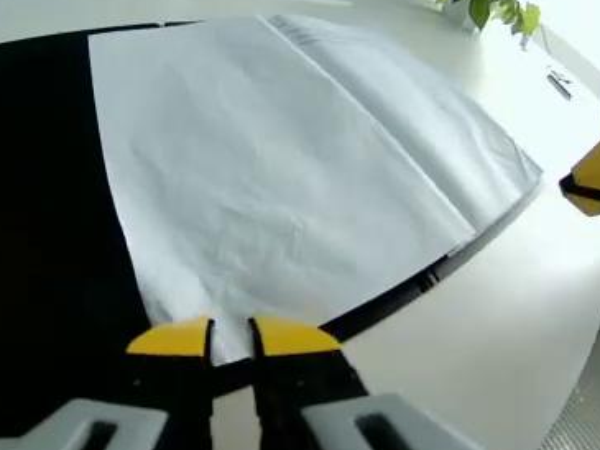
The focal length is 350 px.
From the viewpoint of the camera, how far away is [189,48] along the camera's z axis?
25.2cm

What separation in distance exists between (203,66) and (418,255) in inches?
8.00

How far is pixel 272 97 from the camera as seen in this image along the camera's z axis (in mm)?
231

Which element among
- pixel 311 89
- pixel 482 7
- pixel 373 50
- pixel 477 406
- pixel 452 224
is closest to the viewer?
pixel 477 406

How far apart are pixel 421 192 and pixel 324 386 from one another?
0.529ft

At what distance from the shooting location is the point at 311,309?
0.486 ft

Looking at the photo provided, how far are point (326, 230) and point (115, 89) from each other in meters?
0.17

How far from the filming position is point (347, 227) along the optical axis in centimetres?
17.9

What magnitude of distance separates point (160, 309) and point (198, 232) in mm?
42

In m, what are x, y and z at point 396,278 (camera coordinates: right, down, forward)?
(0.049, 0.028, 0.169)

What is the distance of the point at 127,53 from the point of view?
0.23 meters

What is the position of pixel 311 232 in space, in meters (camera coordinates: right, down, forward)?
(0.006, 0.004, 0.172)

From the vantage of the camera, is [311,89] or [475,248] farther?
[311,89]

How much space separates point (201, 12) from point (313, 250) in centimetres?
31.5

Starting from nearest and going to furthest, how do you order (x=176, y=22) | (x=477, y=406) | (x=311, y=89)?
1. (x=477, y=406)
2. (x=311, y=89)
3. (x=176, y=22)

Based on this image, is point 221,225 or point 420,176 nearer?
point 221,225

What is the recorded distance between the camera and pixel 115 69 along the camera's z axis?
0.21 metres

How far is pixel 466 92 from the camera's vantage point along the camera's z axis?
1.259 ft

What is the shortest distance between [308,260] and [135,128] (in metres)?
0.12

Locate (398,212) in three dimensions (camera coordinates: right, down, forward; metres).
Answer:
(0.057, -0.005, 0.195)

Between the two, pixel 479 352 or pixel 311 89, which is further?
pixel 311 89

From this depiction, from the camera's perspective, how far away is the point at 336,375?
8.2cm

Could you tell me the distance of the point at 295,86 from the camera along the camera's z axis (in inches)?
9.74
